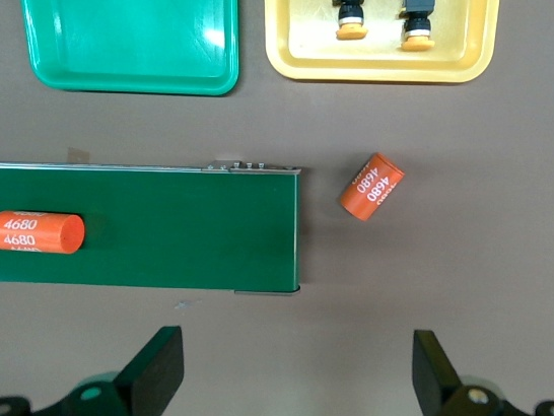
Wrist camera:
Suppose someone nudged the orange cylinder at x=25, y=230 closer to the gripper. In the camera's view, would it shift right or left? Right.
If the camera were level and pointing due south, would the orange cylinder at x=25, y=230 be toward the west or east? East.
